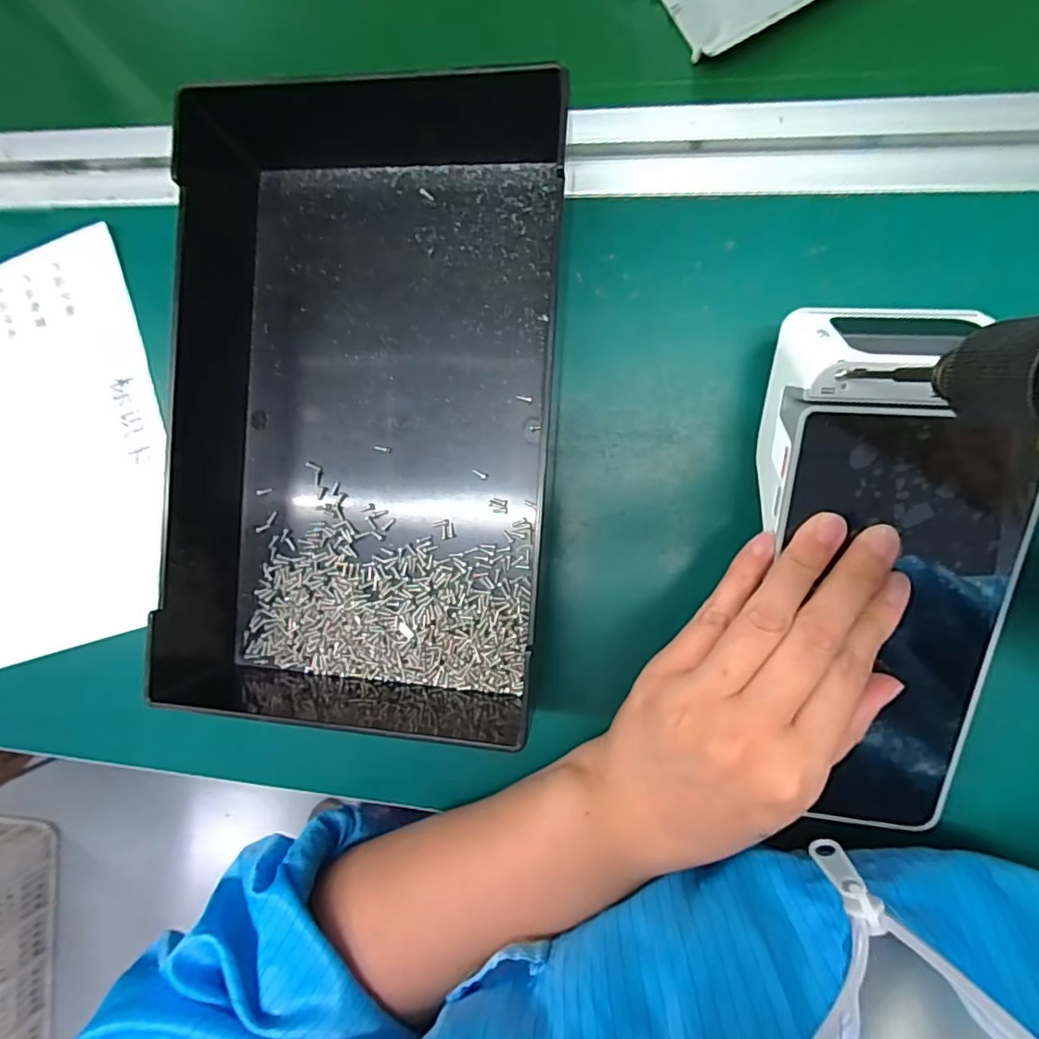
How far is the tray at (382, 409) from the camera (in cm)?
24.1
